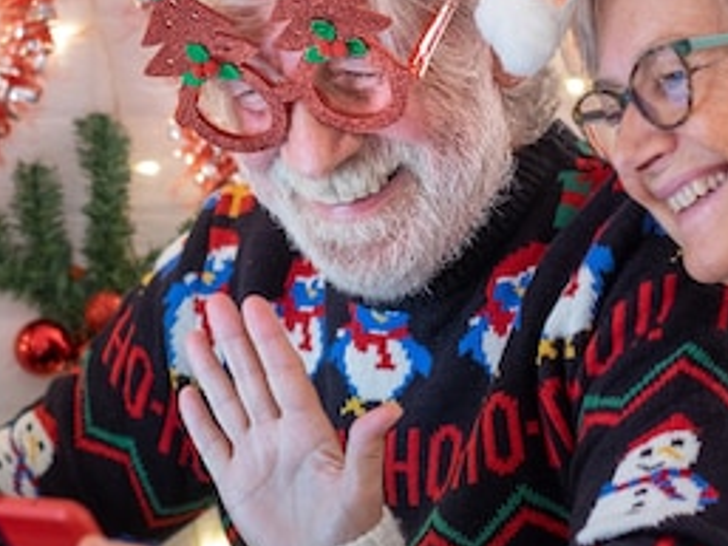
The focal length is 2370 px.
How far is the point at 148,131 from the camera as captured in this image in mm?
2718

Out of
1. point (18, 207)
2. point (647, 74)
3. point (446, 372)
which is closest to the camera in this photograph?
point (647, 74)

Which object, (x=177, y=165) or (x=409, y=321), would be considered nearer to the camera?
(x=409, y=321)

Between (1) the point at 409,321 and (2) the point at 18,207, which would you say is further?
(2) the point at 18,207

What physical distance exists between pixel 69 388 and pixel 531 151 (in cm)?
57

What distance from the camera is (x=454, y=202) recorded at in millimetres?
2079

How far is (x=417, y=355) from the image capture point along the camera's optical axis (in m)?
2.15

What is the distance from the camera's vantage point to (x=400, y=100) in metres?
2.03

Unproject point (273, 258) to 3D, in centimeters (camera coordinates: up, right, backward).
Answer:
(1, -9, -229)

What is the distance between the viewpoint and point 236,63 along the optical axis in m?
2.04

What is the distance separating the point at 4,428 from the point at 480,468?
63 cm

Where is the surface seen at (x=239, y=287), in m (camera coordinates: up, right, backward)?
(-0.01, -0.12, -2.31)

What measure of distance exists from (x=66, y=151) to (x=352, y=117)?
0.72 metres

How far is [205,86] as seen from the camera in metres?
2.11

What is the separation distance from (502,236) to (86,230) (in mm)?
706

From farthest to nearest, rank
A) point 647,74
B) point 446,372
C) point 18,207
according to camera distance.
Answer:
point 18,207, point 446,372, point 647,74

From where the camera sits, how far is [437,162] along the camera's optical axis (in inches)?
81.7

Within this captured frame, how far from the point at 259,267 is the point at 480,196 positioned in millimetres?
283

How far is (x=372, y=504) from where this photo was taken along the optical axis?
5.99 feet

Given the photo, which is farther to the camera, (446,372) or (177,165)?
(177,165)

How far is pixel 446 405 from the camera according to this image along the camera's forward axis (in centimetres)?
210

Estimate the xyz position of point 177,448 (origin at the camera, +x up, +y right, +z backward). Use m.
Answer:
(-0.18, -0.19, -2.37)

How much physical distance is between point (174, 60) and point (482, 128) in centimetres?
28
